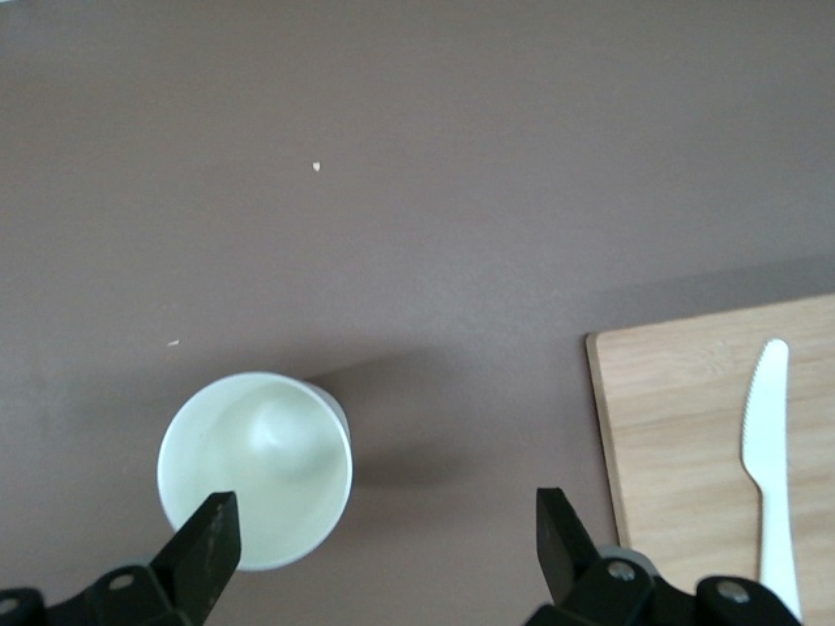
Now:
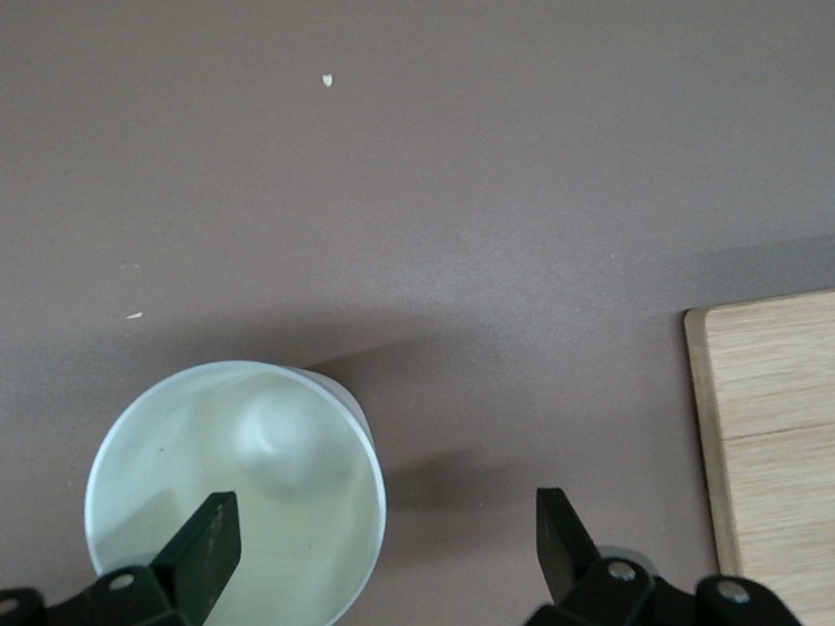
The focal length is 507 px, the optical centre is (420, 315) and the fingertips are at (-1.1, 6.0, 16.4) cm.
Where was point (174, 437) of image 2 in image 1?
[210, 429]
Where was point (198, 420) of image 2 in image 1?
[226, 417]
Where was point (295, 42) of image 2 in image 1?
[292, 138]
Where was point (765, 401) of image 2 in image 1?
[642, 400]
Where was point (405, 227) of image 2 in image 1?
[375, 274]
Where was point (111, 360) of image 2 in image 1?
[156, 376]
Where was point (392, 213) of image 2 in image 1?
[365, 264]
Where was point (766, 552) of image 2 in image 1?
[645, 513]
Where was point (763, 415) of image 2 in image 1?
[641, 411]
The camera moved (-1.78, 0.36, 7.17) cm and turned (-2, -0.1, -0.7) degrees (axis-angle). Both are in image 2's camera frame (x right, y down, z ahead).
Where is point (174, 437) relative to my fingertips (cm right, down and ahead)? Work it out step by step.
Match in image 1: (210, 429)
Lens distortion: small
With the camera's turn undone = (210, 429) rotated by (2, 0.1, 0.7) degrees = (211, 408)
Disparity in x = 211 - 174 = 37 px
Pixels from centre = 211 - 420 = -209 px
Depth = (focal length * move right - pixels from centre * move ahead) / disparity = (507 * (-1.78) - (-209) * 7.17) / 37 = (-902.46 - (-1498.53)) / 37 = 596.07 / 37 = 16.1 cm
Right of the camera ~ -8.0 cm
Down from the camera ~ 4.0 cm
From the fingertips = (right, down, depth) - fingertips = (-8.0, 4.0, 16.1) - (-1.1, 6.0, 16.4) = (-6.9, -2.0, -0.3) cm
Would the fingertips close on that exact spot? no
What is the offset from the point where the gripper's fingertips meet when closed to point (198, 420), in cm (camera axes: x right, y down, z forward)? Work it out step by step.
Match in image 1: (226, 417)
Lens distortion: small
With the camera's turn undone = (226, 417) rotated by (2, 0.1, 0.7) degrees = (227, 396)
Disparity in x = 227 - 198 = 29 px
Pixels from centre = 227 - 420 = -193 px
Depth = (focal length * move right - pixels from centre * move ahead) / disparity = (507 * (-1.78) - (-193) * 7.17) / 29 = (-902.46 - (-1383.81)) / 29 = 481.35 / 29 = 16.6 cm
Right of the camera = (x - centre x) * depth / focal length = (198 - 420) * 16.6 / 507 = -7.3 cm
Down from the camera = (y - centre y) * depth / focal length = (420 - 315) * 16.6 / 507 = 3.4 cm
From the fingertips = (right, down, depth) - fingertips = (-7.3, 3.4, 16.6) - (-1.1, 6.0, 16.4) = (-6.2, -2.6, 0.2) cm
Would the fingertips close on that exact spot? no
